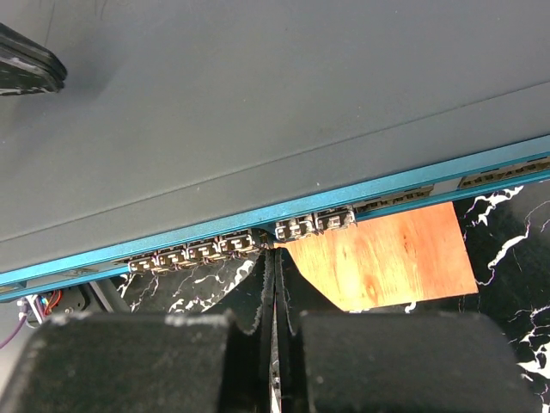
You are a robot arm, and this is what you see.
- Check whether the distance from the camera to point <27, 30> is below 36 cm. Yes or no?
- yes
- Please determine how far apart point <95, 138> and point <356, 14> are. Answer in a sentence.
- The distance separating point <95, 138> and point <356, 14> is roughly 125 mm.
